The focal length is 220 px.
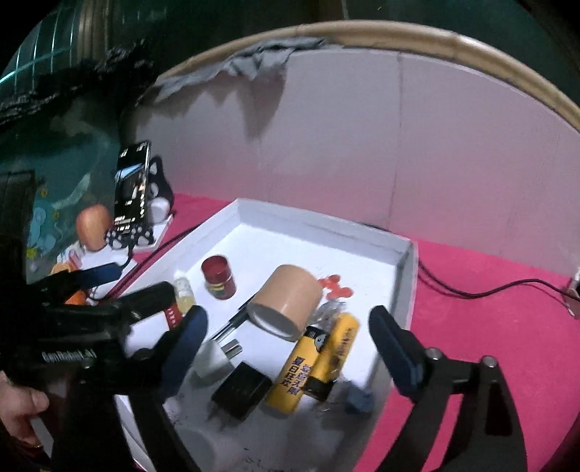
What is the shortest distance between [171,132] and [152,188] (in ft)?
0.423

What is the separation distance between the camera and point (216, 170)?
37.2 cm

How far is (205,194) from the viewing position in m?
0.418

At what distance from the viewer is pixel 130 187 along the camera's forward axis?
0.951 ft

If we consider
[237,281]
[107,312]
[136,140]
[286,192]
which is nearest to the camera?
[107,312]

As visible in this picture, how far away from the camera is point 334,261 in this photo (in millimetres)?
264

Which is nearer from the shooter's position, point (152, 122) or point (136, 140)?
point (152, 122)

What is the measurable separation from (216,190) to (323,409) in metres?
0.387

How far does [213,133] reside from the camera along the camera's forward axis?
327mm

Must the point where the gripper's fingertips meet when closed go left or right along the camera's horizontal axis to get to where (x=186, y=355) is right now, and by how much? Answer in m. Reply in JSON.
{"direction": "left", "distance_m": 0.045}

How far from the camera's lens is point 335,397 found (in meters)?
0.144

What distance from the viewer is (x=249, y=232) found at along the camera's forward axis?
32.0 centimetres

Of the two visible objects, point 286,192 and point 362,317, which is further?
point 286,192

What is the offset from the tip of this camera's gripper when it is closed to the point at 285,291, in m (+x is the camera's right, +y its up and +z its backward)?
(-0.003, 0.000, -0.045)

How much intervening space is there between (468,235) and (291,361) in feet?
0.963

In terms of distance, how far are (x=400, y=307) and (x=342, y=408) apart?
4.13 inches

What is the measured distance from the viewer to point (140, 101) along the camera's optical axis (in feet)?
1.050

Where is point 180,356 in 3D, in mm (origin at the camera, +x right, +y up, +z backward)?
(-45, -46, -76)

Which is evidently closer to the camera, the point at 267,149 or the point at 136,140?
the point at 267,149

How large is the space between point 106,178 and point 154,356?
507mm

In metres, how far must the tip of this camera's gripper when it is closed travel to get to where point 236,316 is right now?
0.096

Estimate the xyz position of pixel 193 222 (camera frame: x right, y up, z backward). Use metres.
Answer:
(-0.162, 0.038, -0.357)

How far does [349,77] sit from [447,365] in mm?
286

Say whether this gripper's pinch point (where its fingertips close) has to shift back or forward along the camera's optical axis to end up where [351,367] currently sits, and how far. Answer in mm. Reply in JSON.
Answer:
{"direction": "forward", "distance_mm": 34}

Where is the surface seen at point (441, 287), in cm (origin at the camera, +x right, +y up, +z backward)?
(18.1, -4.9, -21.5)

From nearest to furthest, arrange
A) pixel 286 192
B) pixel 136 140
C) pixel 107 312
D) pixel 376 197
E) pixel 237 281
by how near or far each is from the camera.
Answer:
pixel 107 312 → pixel 237 281 → pixel 376 197 → pixel 286 192 → pixel 136 140

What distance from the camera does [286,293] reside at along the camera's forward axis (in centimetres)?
17.3
